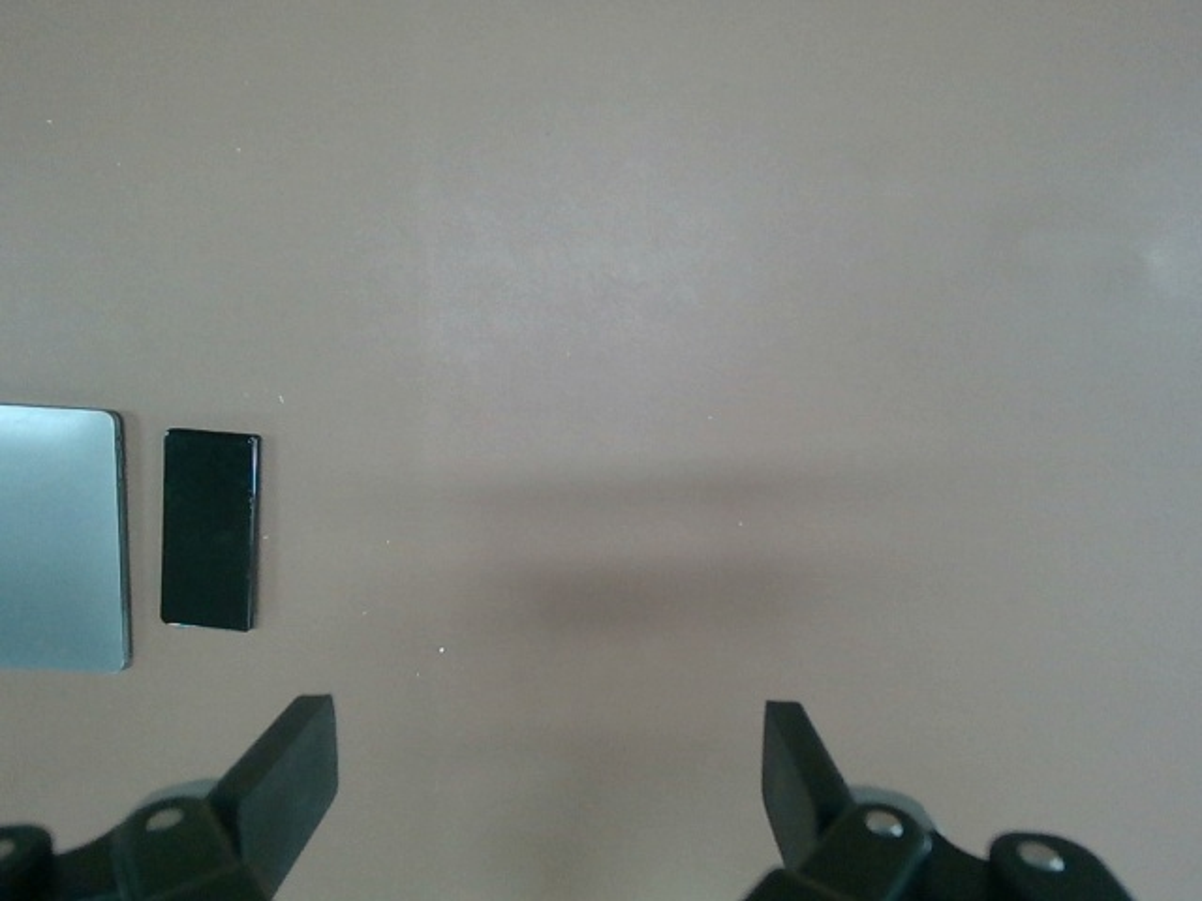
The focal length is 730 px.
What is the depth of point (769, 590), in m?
0.57
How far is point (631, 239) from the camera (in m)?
0.54
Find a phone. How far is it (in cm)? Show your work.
Position in the image: (211, 468)
Edges: (207, 625), (212, 432)
Apparent size = √((212 - 207)² + (625 - 432)²) = 193 px
True size ≈ 15.5 cm
Depth = focal length × true size / apparent size = 730 × 15.5 / 193 = 58.6 cm
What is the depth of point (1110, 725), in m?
0.58
